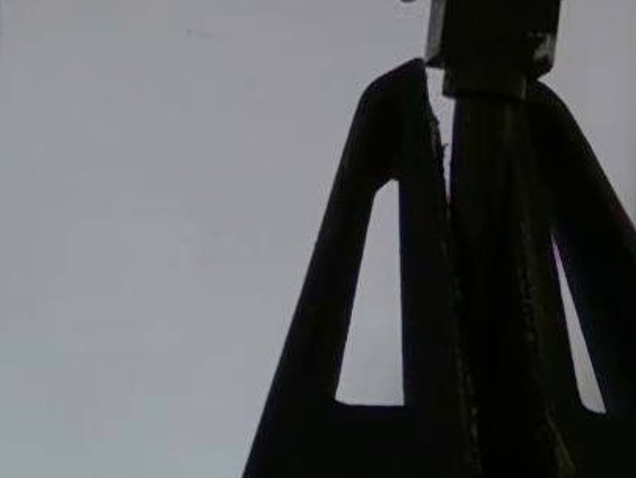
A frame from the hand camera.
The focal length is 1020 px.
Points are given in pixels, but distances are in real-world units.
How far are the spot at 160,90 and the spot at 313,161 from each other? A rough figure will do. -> 0.09 m
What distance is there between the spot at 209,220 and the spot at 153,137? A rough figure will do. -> 0.05 m
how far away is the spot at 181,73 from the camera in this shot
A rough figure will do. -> 0.53 m
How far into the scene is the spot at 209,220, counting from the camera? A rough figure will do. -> 0.54 m
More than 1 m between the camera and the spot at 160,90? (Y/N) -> N
